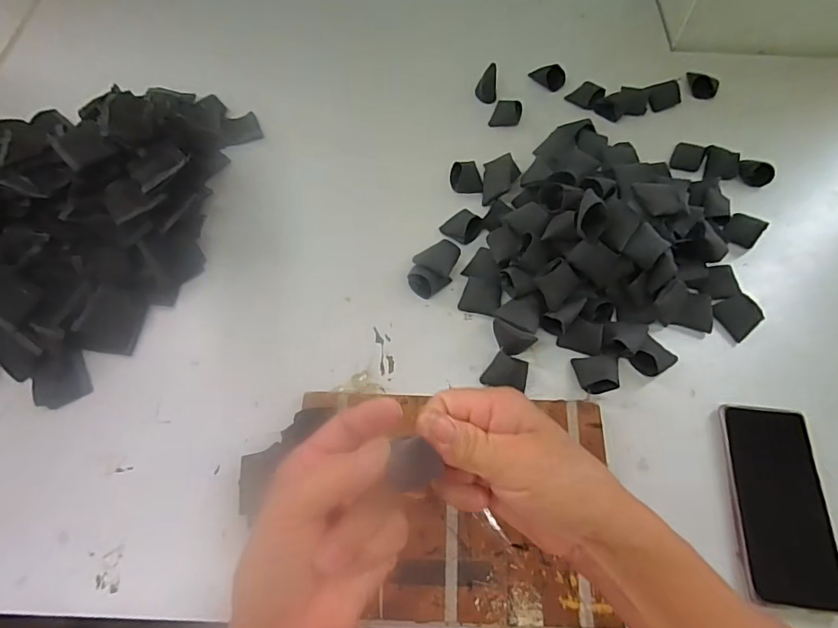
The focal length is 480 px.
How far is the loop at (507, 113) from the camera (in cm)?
60.7
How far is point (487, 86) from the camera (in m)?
0.610
